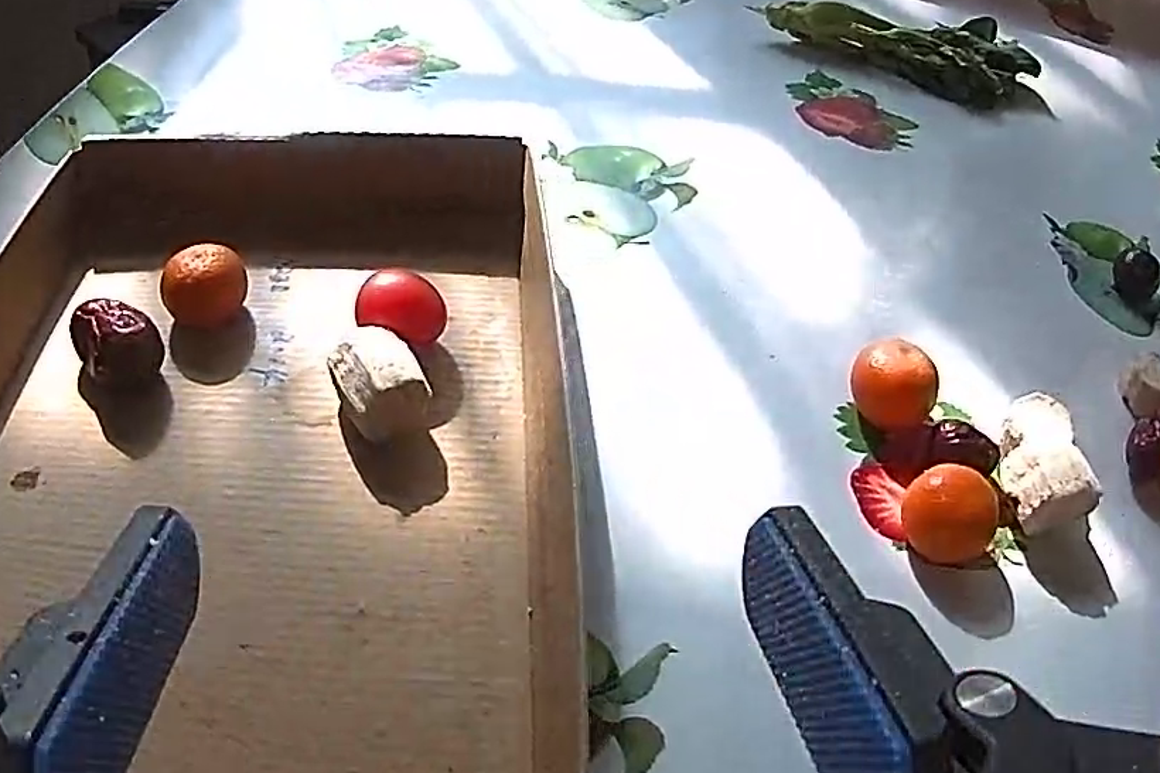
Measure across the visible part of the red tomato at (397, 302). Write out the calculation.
Real size ≈ 3.1 cm
Edge pixels: (361, 288), (445, 322)
Size in pixels = √((445 - 361)² + (322 - 288)²) = 91 px
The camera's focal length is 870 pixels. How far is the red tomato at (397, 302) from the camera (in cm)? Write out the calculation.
Distance from the camera = focal length × real size / size in pixels = 870 × 3.1 / 91 = 29.6 cm
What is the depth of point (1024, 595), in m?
0.226
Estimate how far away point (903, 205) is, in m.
0.385
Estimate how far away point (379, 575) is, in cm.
23.9
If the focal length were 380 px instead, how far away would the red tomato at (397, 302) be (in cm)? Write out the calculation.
Distance from the camera = focal length × real size / size in pixels = 380 × 3.1 / 91 = 12.9 cm
